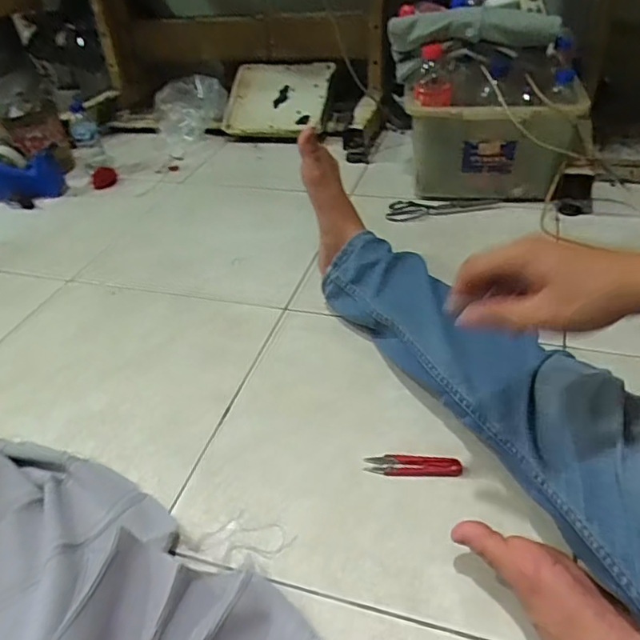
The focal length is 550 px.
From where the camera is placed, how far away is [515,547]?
0.462m

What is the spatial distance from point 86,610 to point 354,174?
1026 mm

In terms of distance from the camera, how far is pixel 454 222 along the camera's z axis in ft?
3.420

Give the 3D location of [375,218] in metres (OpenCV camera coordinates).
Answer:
(0.108, -0.197, 1.069)

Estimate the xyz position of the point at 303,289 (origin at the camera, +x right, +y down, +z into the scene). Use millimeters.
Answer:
(-26, -50, 886)

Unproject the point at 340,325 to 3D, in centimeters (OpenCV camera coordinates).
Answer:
(3.0, 0.8, 80.8)

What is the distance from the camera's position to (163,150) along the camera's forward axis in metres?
1.414

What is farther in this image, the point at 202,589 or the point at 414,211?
the point at 414,211

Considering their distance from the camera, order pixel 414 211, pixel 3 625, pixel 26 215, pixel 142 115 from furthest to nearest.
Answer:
pixel 142 115
pixel 26 215
pixel 414 211
pixel 3 625

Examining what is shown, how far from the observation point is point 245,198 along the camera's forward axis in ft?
3.778

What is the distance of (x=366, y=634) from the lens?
0.472 meters

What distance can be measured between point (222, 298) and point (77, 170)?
0.796 meters

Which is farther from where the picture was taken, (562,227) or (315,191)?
(562,227)

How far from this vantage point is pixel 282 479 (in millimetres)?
605

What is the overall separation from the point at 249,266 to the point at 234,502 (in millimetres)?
482

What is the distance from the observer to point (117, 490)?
1.981 ft

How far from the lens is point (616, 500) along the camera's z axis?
0.433 meters

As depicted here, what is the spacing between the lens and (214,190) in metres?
1.179

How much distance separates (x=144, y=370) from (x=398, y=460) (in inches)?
15.13

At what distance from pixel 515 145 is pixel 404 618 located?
801 mm

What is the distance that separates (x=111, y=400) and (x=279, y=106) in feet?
3.216

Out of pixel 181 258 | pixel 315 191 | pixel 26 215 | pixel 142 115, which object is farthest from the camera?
pixel 142 115
